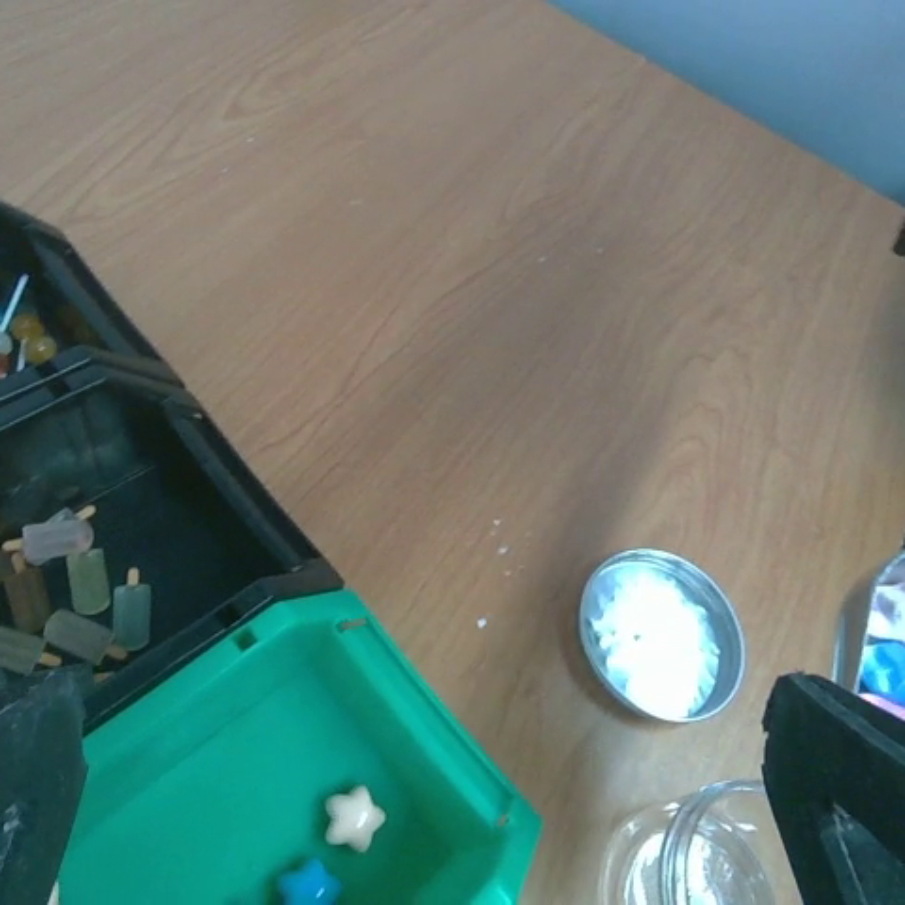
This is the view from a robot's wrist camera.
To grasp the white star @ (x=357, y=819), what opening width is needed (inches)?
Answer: I'd put it at 0.8 inches.
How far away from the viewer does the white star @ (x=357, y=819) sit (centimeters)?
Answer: Around 28.1 centimeters.
